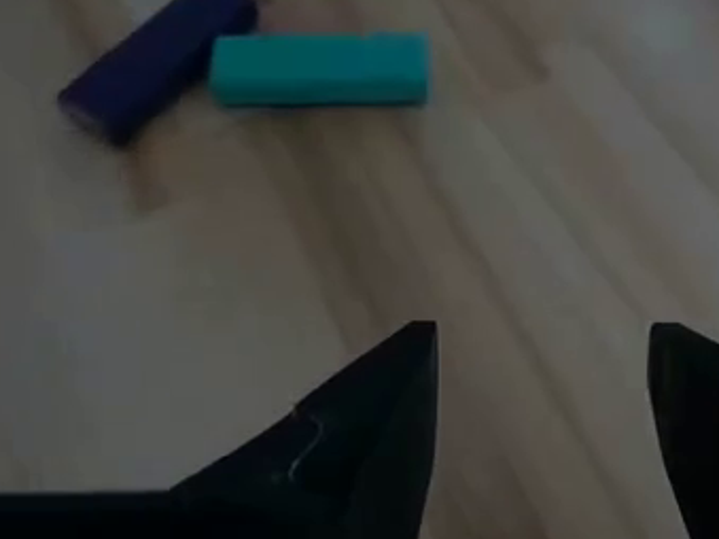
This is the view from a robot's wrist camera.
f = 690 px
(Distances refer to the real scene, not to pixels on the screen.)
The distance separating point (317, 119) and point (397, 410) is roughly 193mm.
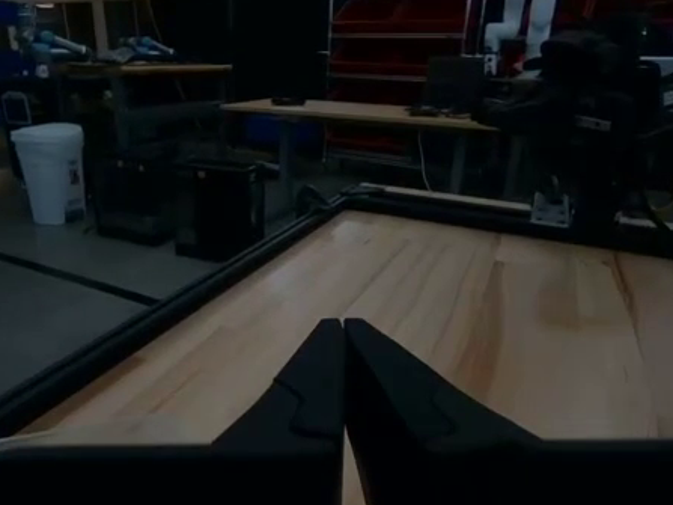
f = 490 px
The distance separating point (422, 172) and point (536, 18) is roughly 1123mm.
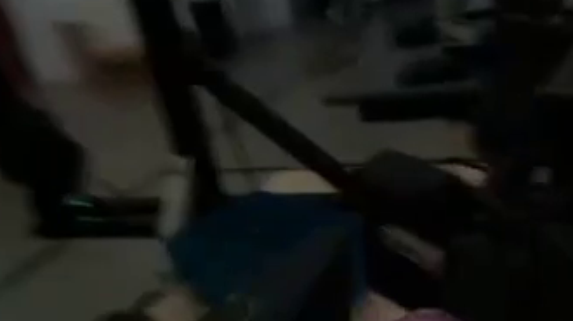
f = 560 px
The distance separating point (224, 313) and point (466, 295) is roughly 102mm.
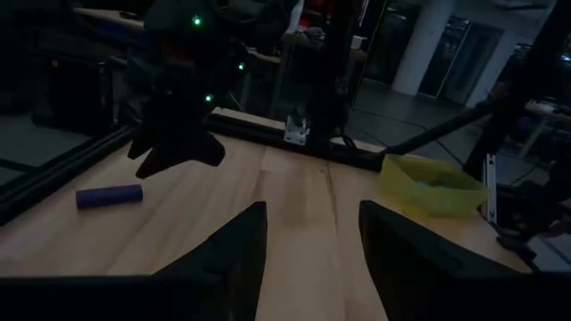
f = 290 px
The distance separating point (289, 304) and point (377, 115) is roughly 4209mm.
